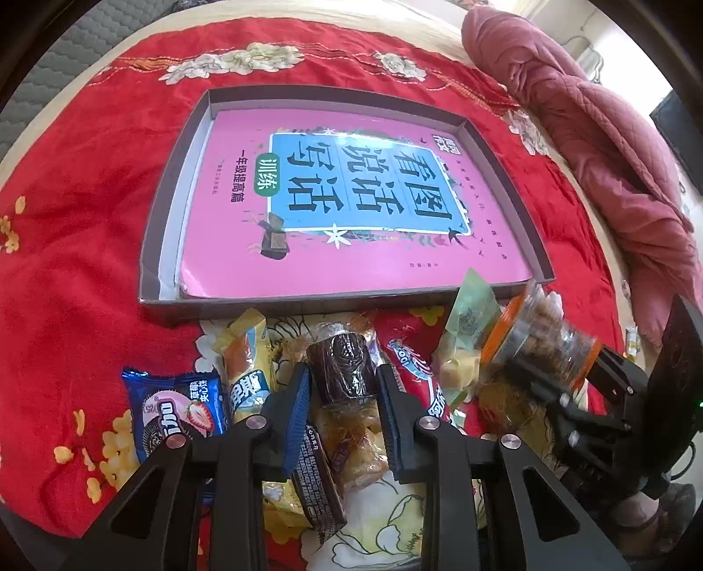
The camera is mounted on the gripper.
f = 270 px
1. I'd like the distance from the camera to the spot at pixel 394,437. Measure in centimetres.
Roughly 7.4cm
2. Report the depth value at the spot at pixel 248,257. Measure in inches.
Roughly 6.3in
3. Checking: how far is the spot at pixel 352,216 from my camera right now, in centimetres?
Roughly 19.0cm
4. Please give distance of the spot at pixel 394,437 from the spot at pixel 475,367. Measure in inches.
Roughly 3.9in
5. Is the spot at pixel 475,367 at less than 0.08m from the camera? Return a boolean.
False
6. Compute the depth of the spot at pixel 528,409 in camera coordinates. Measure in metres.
Roughly 0.149m
